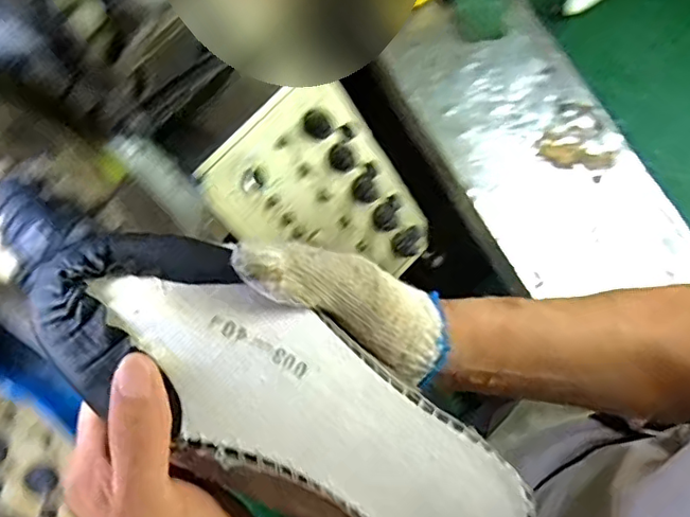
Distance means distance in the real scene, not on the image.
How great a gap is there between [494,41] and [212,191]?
0.462 meters

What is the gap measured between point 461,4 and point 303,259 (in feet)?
2.326

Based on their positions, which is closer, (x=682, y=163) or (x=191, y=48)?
(x=191, y=48)

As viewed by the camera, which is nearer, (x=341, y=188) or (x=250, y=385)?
(x=250, y=385)

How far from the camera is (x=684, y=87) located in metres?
0.918

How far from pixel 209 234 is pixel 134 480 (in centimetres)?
32.1

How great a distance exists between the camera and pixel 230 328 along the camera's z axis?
10.72 inches

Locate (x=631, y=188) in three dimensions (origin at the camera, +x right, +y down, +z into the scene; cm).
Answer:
(39.1, -9.6, 83.6)

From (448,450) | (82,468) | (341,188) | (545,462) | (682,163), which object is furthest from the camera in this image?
(682,163)

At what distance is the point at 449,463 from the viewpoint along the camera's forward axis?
29.6cm

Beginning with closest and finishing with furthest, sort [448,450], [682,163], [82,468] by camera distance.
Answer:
[82,468] < [448,450] < [682,163]

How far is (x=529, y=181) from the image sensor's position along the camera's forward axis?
0.845 meters

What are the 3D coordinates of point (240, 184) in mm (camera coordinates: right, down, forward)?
(-129, -90, 727)

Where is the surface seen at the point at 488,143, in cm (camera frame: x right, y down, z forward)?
(19.9, -16.1, 84.7)

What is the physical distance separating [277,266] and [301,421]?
73mm

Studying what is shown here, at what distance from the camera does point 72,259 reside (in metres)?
0.278

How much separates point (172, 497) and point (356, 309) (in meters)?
0.118

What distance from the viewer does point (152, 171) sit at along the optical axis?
495 mm

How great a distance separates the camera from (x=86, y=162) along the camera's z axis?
16.99 inches

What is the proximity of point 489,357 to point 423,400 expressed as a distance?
0.058m

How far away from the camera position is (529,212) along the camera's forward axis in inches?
32.93

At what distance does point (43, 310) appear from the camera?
0.268m
